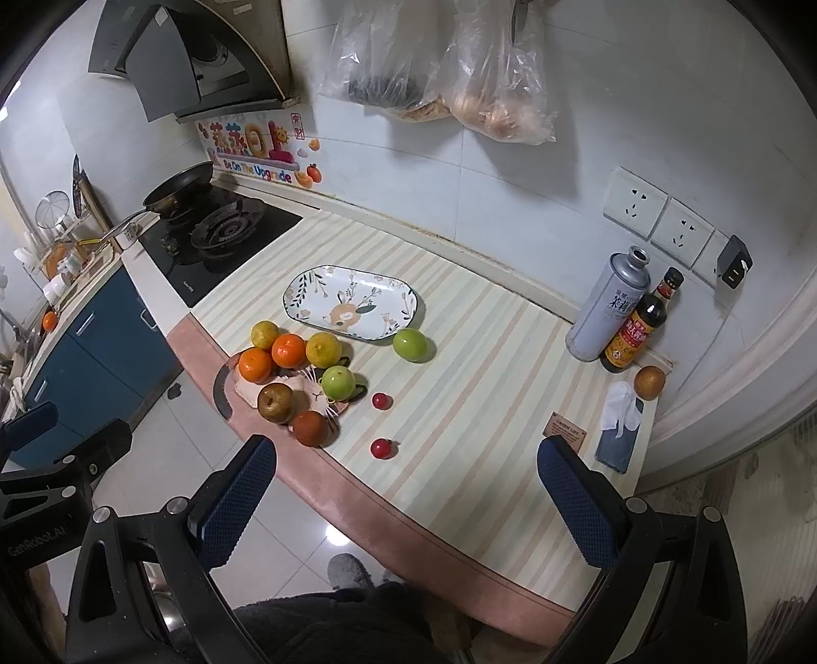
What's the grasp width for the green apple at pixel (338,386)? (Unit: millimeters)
54 mm or so.

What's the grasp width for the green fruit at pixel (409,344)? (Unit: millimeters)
57 mm or so.

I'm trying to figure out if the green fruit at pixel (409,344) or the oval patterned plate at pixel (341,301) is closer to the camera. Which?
The nearer one is the green fruit.

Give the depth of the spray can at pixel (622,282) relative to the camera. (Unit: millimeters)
It's 379 mm away.

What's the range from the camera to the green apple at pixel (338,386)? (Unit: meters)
Estimated at 0.478 m.

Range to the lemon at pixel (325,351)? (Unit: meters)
Roughly 0.503 m from the viewpoint.

